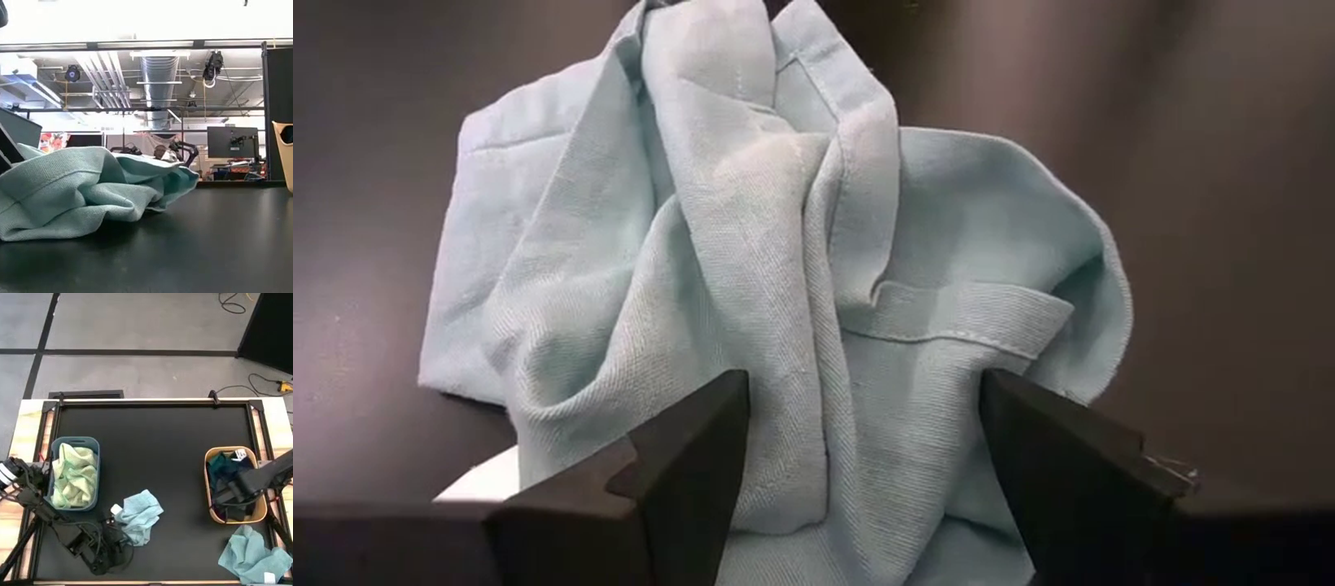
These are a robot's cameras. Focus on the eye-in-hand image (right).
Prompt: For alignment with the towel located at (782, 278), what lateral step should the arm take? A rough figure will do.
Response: Left by 2 cm.

